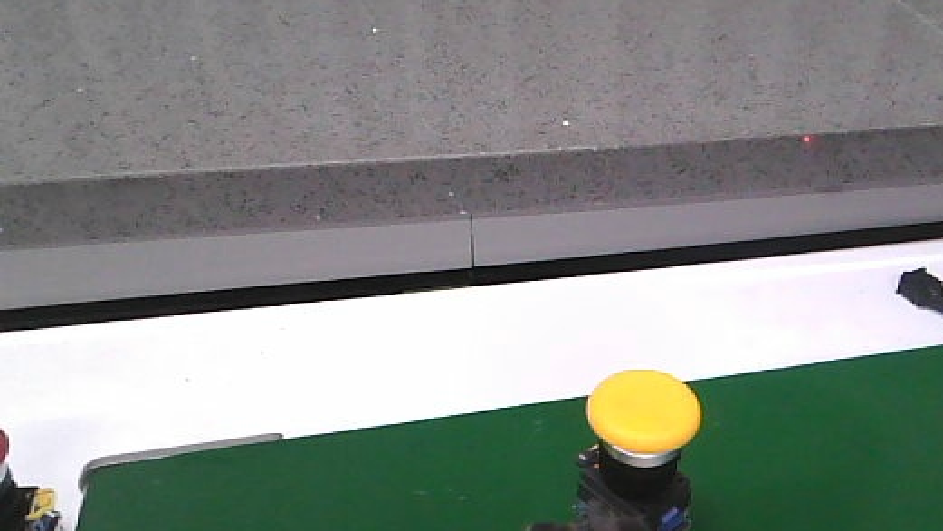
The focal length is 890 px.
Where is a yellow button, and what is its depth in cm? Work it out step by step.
Pixel: (645, 412)
Edges: (587, 412), (699, 412)
Size in the image = 699 − 587 = 112 px
True size ≈ 3.7 cm
Depth = focal length × true size / size in the image = 890 × 3.7 / 112 = 29.4 cm
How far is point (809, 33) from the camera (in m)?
0.670
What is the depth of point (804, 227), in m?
0.622
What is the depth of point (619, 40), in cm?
64.5
